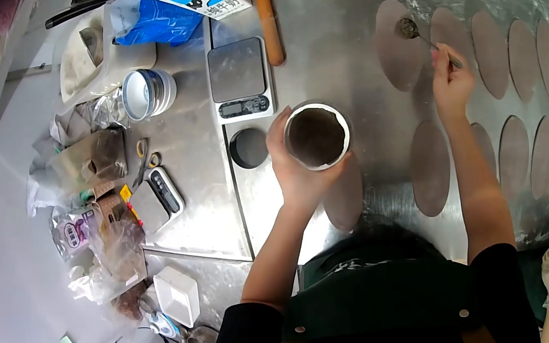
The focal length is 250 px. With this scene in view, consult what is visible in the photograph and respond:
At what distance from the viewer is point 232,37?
523mm

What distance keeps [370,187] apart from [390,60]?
27.0cm

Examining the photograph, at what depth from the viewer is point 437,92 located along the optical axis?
11.81 inches

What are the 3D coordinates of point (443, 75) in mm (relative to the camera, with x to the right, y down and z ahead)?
(237, -148, 287)

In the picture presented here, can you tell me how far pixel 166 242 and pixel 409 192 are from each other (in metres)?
0.732

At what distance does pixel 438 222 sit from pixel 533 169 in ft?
0.931

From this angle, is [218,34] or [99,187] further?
[99,187]

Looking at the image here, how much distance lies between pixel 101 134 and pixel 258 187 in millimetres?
518

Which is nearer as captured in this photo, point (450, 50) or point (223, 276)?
point (450, 50)

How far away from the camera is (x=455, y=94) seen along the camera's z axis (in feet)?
0.925

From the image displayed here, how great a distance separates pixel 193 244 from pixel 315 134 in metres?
0.532

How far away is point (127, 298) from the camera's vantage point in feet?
2.503

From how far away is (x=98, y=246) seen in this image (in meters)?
0.643

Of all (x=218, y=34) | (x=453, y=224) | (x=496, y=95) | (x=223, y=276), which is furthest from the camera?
(x=223, y=276)

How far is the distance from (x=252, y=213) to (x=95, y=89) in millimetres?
638

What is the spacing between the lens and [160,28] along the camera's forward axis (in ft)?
1.376

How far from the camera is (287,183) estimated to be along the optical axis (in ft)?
1.089

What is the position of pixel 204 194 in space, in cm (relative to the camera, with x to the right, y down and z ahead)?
(-18.5, 5.6, 64.1)

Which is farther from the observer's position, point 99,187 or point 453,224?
point 99,187

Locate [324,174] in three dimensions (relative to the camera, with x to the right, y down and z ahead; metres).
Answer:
(0.064, 0.004, 0.322)

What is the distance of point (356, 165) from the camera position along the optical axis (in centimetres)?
49.9

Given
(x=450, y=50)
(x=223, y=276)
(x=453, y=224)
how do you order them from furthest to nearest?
(x=223, y=276) > (x=453, y=224) > (x=450, y=50)

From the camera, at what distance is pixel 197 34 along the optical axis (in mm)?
522
